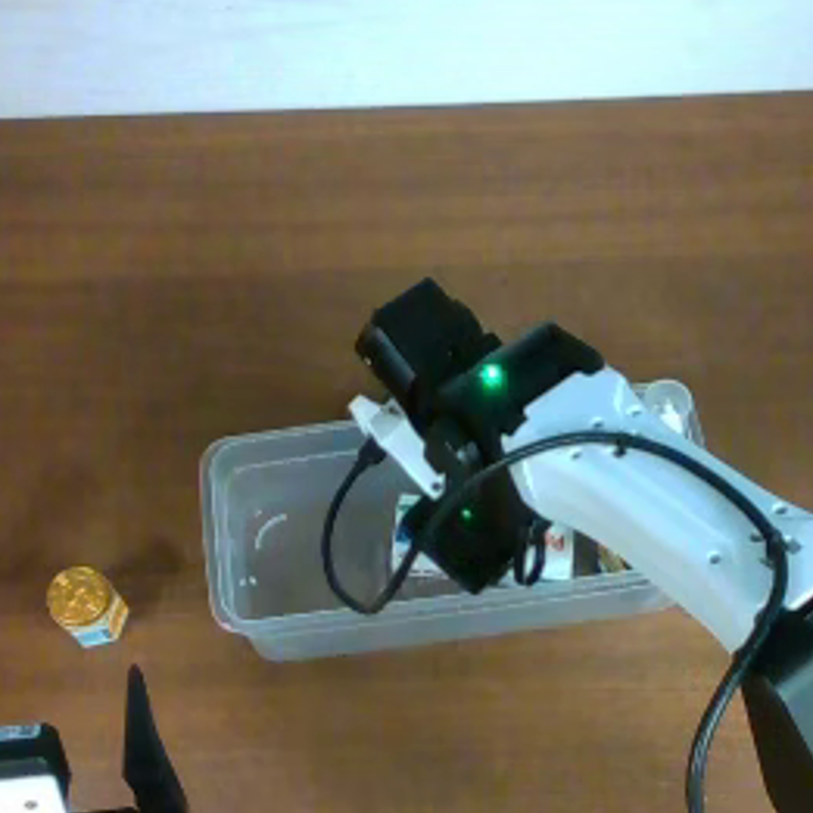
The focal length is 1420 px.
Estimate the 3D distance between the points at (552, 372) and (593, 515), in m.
0.073
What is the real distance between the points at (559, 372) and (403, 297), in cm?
12.2
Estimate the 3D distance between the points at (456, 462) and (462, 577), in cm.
16.7
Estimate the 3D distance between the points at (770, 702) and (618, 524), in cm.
12.5
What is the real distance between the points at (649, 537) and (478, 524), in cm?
22.4
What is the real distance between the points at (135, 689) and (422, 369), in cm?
22.6
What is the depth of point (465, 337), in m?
0.736
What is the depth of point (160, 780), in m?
0.712
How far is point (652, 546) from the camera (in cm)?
59.6
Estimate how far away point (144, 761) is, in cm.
70.9
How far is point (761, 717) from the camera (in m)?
0.537
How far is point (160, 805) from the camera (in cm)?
72.5
